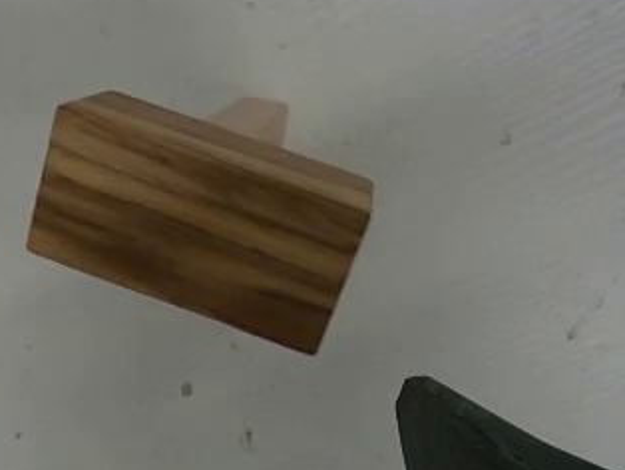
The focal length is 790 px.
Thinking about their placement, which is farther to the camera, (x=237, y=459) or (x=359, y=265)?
(x=237, y=459)

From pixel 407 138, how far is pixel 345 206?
10.4 cm

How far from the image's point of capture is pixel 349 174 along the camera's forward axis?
0.16 m

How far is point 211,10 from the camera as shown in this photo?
233 mm

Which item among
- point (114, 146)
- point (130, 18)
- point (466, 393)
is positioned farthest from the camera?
point (466, 393)

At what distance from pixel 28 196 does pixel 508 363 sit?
0.16m

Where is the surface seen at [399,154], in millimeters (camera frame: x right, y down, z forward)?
(25, -23, 240)

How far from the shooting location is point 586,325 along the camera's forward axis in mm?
249

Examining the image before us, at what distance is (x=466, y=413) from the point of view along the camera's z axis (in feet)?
0.40

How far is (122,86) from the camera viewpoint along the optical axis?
24.1 cm

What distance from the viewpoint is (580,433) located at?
10.18 inches

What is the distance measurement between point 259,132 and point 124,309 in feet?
0.25

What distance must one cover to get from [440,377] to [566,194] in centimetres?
6.8

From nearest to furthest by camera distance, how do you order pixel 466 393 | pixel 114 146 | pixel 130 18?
pixel 114 146 < pixel 130 18 < pixel 466 393

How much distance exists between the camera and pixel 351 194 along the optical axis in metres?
0.14

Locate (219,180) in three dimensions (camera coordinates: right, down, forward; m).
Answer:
(-0.017, -0.010, 0.139)

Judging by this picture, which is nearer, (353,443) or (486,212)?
(486,212)

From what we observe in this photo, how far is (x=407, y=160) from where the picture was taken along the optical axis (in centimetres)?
24.0

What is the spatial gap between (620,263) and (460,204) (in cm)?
4.9

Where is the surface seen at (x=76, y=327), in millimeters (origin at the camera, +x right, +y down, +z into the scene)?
(-82, 32, 265)

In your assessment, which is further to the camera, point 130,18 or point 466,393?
point 466,393

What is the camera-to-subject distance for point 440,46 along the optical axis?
23.1 cm

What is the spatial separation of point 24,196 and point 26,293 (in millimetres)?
35
